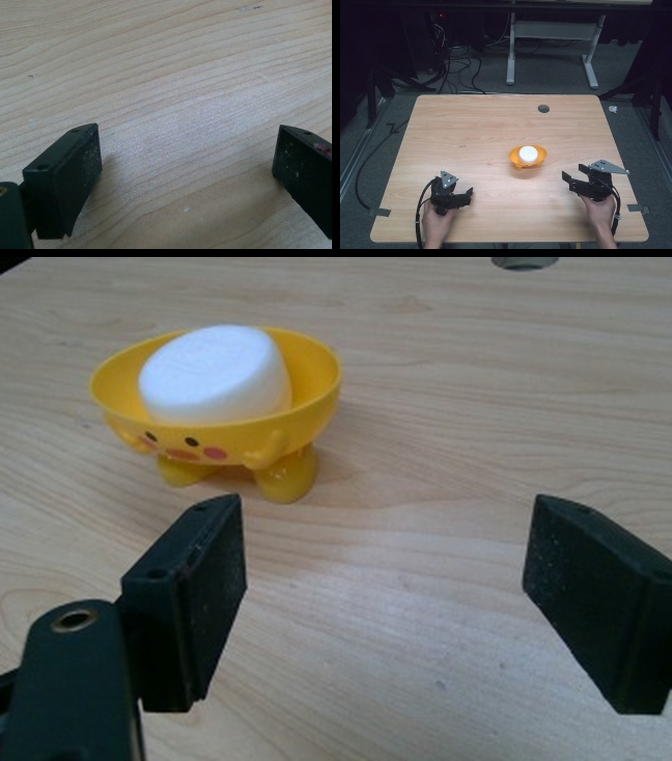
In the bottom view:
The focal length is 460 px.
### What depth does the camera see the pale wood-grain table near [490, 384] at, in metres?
The pale wood-grain table near [490, 384] sits about 0.256 metres away.

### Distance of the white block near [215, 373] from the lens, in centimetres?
Depth: 19.2 centimetres.

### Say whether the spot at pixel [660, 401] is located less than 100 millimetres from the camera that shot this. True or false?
false

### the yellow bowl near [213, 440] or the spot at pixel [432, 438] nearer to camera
the yellow bowl near [213, 440]

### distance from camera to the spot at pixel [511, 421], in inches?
Somewhere near 9.2 inches.

